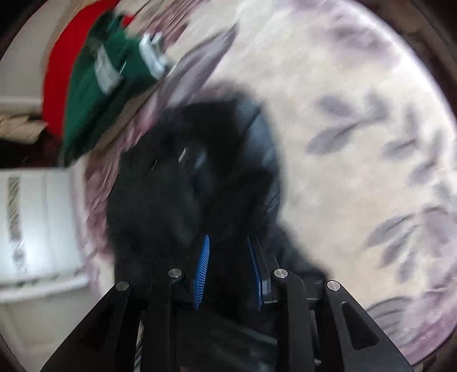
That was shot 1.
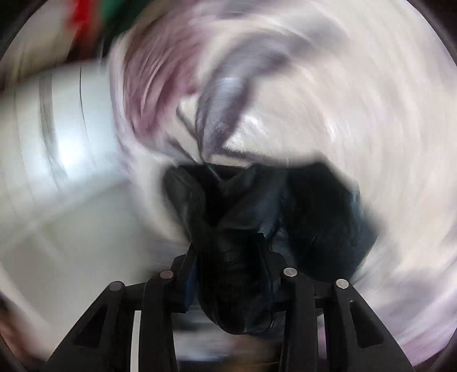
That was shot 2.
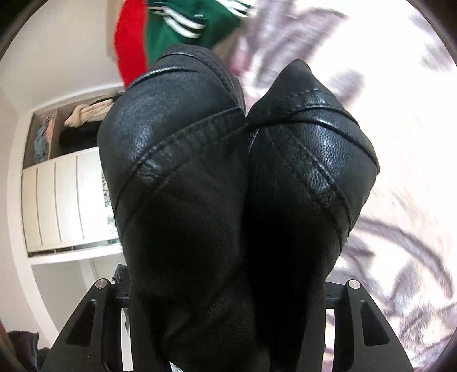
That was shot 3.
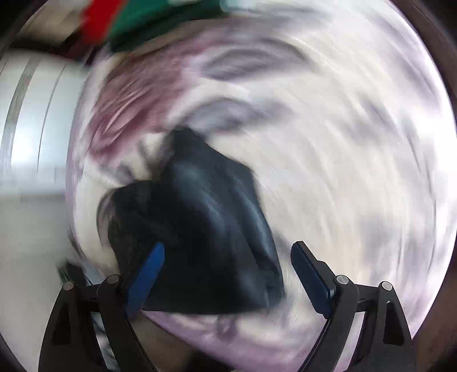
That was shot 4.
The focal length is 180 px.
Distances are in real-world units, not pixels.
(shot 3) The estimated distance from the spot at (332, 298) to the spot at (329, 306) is 0.2 inches.
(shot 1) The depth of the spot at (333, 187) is 6.0 inches.
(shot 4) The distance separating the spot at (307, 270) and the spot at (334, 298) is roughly 1.1 inches.
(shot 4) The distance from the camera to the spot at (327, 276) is 2.9 inches.
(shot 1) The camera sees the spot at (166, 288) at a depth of 2.7 inches.
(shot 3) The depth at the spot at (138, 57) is 30.5 inches.
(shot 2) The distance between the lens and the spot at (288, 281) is 2.8 inches.
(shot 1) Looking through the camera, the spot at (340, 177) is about 5.9 inches away.
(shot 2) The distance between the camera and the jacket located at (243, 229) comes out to 4.0 inches.
